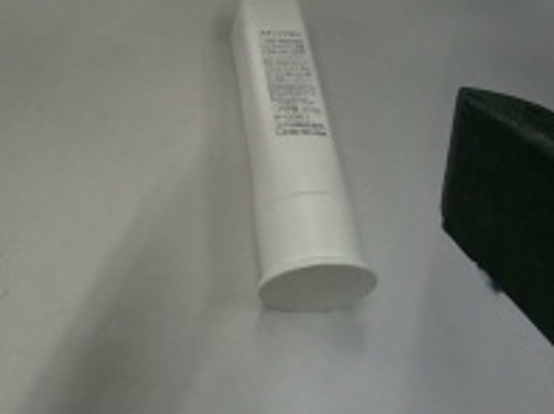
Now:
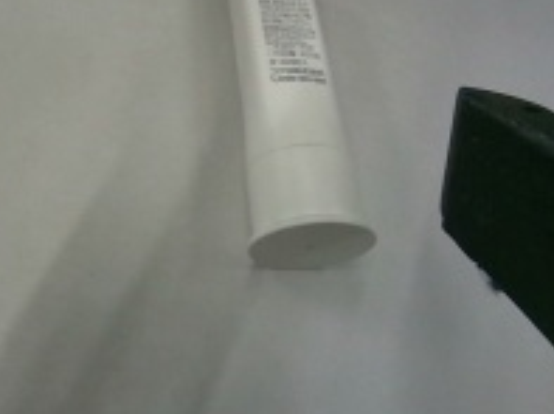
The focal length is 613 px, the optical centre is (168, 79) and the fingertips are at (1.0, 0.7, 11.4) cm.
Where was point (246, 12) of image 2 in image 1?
[251, 71]
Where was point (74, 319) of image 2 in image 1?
[98, 359]
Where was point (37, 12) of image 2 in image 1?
[58, 70]
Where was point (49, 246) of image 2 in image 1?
[73, 290]
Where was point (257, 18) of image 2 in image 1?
[262, 76]
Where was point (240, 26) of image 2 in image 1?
[246, 84]
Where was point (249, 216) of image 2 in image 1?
[258, 260]
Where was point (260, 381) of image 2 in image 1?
out of view
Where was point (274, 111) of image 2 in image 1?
[280, 161]
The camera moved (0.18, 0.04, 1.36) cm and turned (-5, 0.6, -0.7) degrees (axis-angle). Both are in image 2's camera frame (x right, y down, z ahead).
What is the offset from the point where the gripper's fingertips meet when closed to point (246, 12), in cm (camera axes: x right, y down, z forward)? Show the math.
Same point in image 1: (251, 71)
Lens distortion: small
Without the rotation = (251, 71) rotated by (5, -0.6, 0.7) degrees = (245, 18)
Shift in y = 18 − 12 = 6 px, too small to triangulate
Estimated depth ≈ 15.6 cm
Right of the camera = (x − centre x) × depth / focal length = (246 − 168) × 15.6 / 613 = 2.0 cm
Down from the camera = (y − centre y) × depth / focal length = (12 − 79) × 15.6 / 613 = -1.7 cm
Offset = (right, down, depth) − fingertips = (2.0, -1.7, 15.6) − (1.0, 0.7, 11.4) = (1.0, -2.4, 4.2) cm
Between the fingers? no
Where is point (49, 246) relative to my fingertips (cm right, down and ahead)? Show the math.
Same point in image 1: (73, 290)
Lens distortion: small
Without the rotation = (73, 290) rotated by (5, -0.6, 0.7) degrees = (67, 231)
Shift in x = 67 − 49 = 18 px
Pixels from centre = 67 − 168 = -101 px
Depth = (focal length × move right − pixels from centre × move ahead) / shift = (613 × 0.18 − (-101) × 1.36) / 18 = (110.34 − (-137.36)) / 18 = 247.7 / 18 = 13.8 cm
Right of the camera = (x − centre x) × depth / focal length = (49 − 168) × 13.8 / 613 = -2.7 cm
Down from the camera = (y − centre y) × depth / focal length = (246 − 79) × 13.8 / 613 = 3.8 cm
Offset = (right, down, depth) − fingertips = (-2.7, 3.8, 13.8) − (1.0, 0.7, 11.4) = (-3.7, 3.1, 2.4) cm
Between the fingers? no
